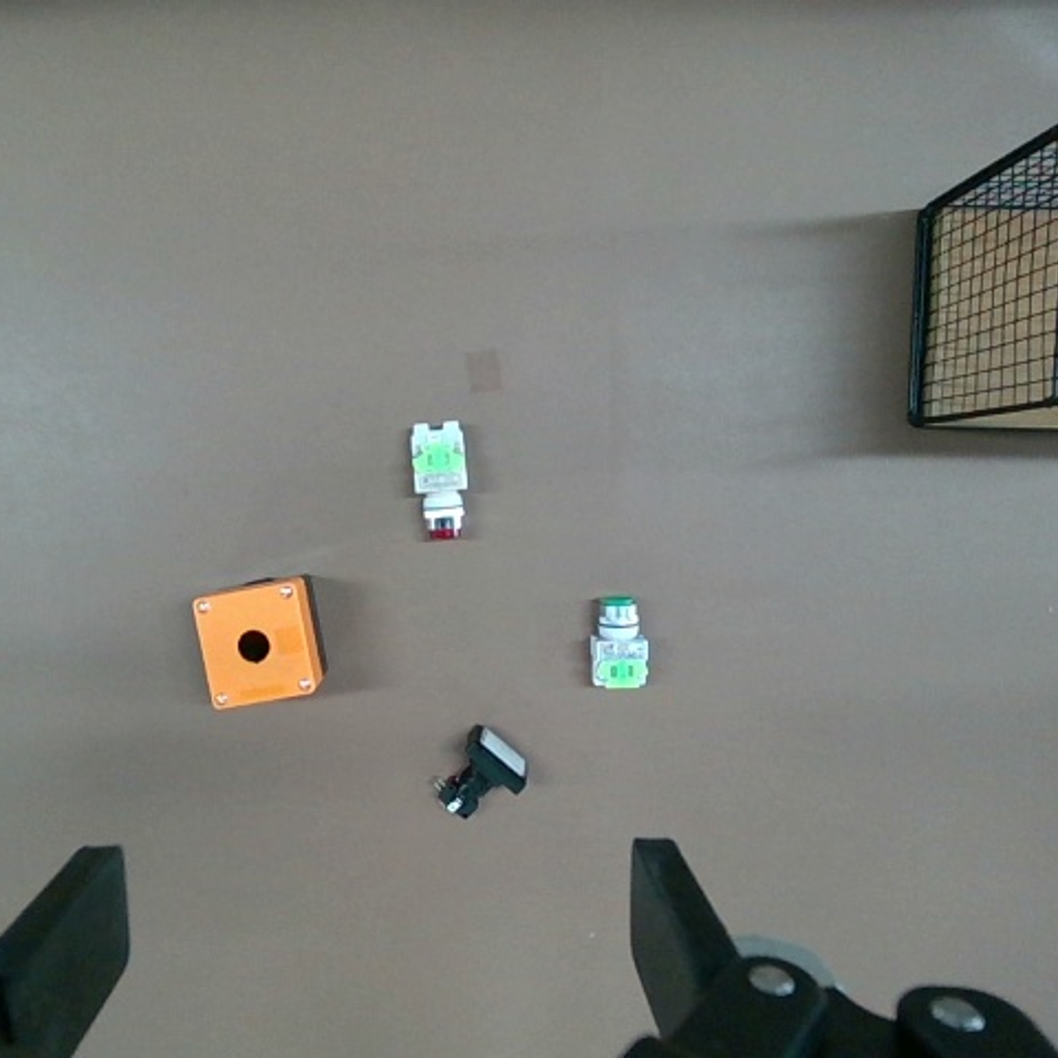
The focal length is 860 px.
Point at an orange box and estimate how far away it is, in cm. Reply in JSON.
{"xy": [258, 629], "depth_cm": 57.5}
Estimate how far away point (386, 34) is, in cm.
60.8
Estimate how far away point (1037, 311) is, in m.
0.513
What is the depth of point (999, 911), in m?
0.643
